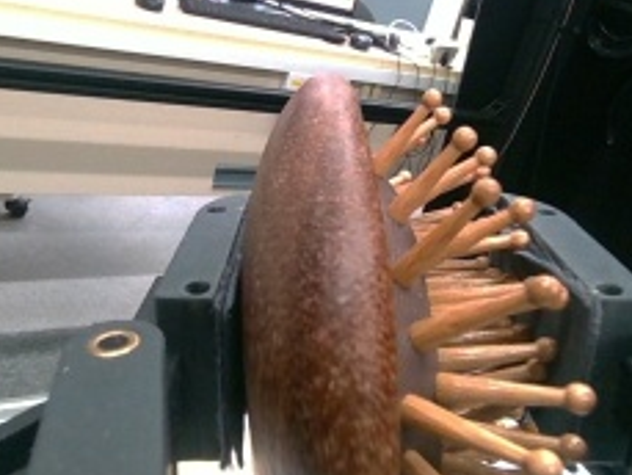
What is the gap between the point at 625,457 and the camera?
86 mm

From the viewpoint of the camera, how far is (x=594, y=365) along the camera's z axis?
0.08m

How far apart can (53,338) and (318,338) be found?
151.0 centimetres

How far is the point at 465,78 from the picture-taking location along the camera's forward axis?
1.32 metres

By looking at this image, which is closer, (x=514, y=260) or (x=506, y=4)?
(x=514, y=260)

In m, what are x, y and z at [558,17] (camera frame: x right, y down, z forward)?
(0.512, -0.463, 1.237)

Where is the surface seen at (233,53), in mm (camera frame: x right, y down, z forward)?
(-184, -410, 1316)

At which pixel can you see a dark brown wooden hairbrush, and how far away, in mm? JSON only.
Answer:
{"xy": [321, 332], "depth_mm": 71}

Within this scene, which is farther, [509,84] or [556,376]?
[509,84]

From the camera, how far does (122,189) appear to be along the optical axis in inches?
56.41

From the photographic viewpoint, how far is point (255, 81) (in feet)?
4.53

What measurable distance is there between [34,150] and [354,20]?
37.98 inches

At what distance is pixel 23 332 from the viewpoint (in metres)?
1.42

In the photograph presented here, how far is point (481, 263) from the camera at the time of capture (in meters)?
0.11

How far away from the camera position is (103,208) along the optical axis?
1.99 m

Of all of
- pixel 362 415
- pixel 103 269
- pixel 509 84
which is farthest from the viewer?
pixel 103 269

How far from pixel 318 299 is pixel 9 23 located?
1.23m

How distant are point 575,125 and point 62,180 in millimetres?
1192
